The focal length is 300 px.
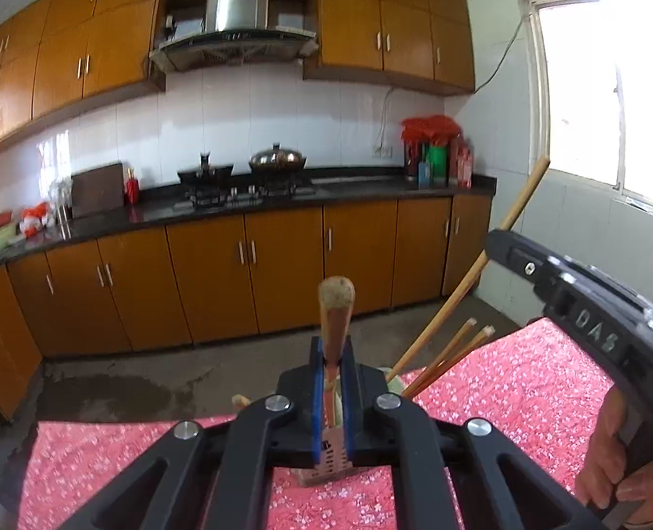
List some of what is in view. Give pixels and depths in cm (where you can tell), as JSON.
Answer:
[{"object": "kitchen floor", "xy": [140, 383], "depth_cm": 122.5}, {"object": "wooden chopstick", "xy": [335, 315]}, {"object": "perforated utensil holder", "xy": [327, 462], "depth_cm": 29.1}, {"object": "red flowered tablecloth", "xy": [500, 392], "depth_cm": 43.4}, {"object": "window", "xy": [621, 104]}]

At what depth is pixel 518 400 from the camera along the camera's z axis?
407mm

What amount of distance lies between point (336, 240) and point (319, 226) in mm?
125

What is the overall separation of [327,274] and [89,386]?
4.973 ft

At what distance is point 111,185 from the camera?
4.777ft

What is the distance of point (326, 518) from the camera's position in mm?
258

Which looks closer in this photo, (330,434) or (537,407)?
(330,434)

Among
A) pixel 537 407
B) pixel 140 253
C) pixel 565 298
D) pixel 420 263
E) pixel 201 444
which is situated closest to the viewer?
pixel 201 444

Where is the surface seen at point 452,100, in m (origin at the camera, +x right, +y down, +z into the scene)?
(0.969, -1.287, 1.875)

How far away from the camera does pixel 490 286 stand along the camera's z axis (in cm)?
188.0

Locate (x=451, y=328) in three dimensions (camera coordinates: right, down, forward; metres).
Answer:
(0.764, 0.387, 1.660)

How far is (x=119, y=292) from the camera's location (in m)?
1.237

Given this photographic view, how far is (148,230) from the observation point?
1.194 m

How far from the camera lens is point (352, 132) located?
1.892 m

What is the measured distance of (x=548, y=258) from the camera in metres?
0.117

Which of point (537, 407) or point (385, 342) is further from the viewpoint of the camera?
point (385, 342)

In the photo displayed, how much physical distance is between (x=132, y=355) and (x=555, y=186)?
262.9 cm

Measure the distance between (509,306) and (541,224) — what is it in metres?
0.621
